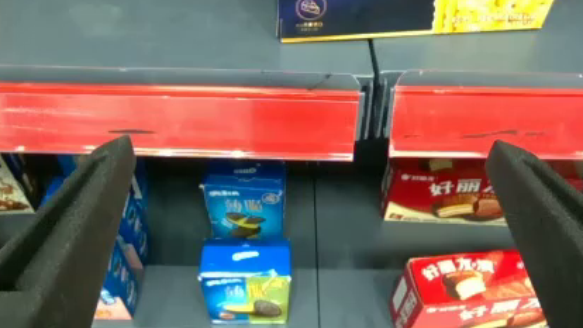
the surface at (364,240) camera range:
64.5 centimeters
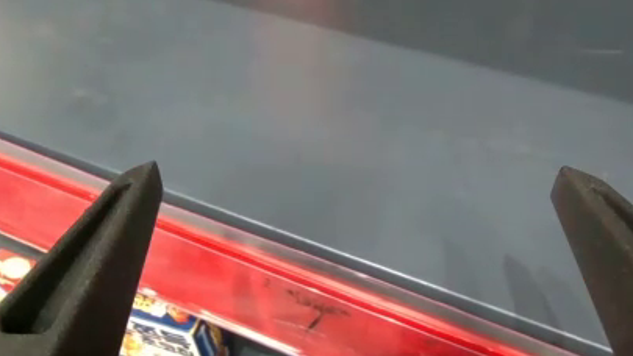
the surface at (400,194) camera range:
19.0 centimeters
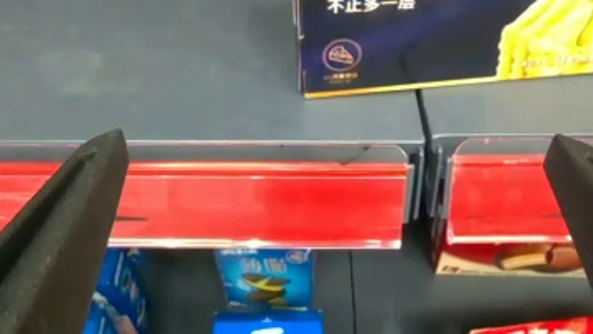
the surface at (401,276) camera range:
63.6 centimeters
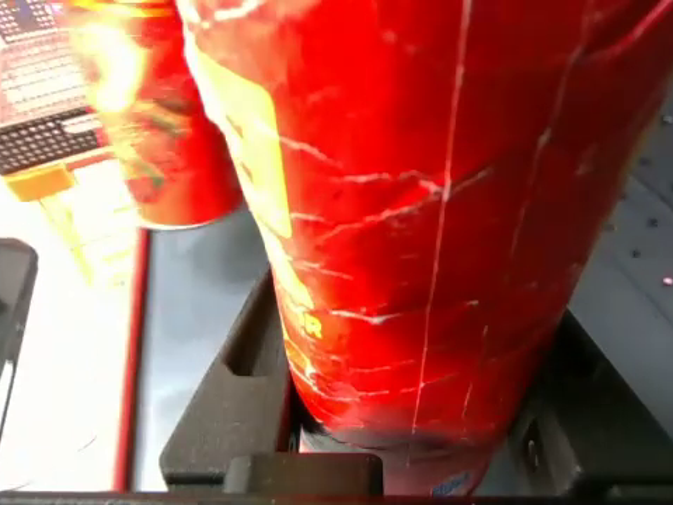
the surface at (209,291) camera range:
29.5 centimeters
